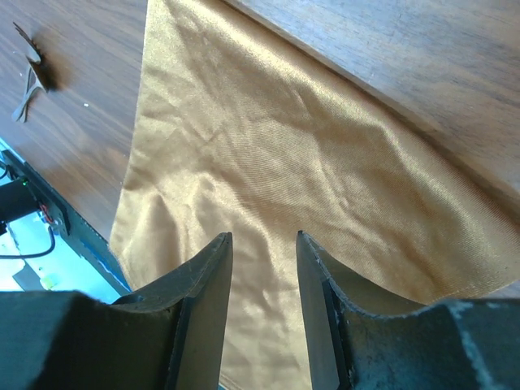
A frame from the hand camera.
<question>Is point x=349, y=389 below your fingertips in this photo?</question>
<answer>yes</answer>
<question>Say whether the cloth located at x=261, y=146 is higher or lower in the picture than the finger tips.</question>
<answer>higher</answer>
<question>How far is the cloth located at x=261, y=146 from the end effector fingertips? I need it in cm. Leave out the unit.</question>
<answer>7.9</answer>
